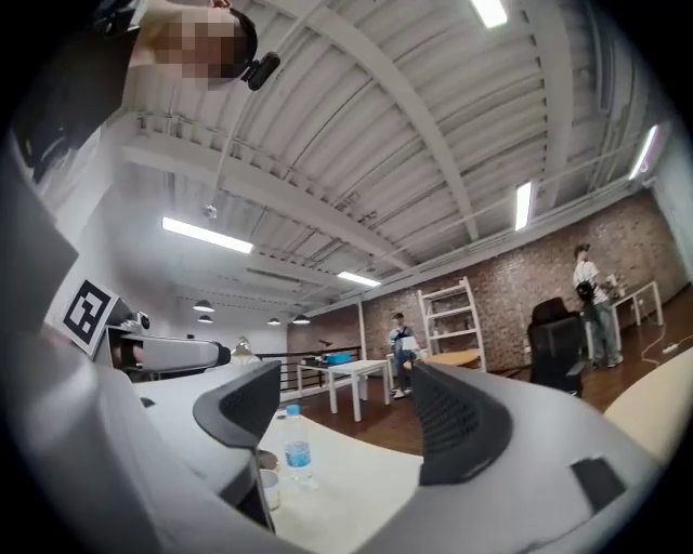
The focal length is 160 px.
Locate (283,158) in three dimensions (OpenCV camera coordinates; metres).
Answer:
(-0.731, -1.374, 1.513)

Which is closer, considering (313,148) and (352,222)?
(313,148)

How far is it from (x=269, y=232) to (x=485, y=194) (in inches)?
148.24

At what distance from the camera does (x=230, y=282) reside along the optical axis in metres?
4.105

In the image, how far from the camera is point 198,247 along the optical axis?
2348mm

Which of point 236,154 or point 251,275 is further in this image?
point 251,275

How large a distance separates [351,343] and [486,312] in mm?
3975

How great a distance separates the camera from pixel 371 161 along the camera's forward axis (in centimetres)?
167.0

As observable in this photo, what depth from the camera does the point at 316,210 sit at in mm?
2005

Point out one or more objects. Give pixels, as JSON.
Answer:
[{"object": "cup", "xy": [267, 487]}]

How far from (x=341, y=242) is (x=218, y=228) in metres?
2.299

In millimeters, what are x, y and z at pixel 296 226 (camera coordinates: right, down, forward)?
(-883, -915, 2622)

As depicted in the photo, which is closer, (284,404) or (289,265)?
(284,404)

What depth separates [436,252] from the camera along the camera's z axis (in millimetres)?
3810

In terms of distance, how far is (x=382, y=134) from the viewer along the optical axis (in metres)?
1.357

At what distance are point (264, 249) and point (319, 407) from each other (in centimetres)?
321.7

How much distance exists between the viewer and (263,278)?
3.604m

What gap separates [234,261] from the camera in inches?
110.29
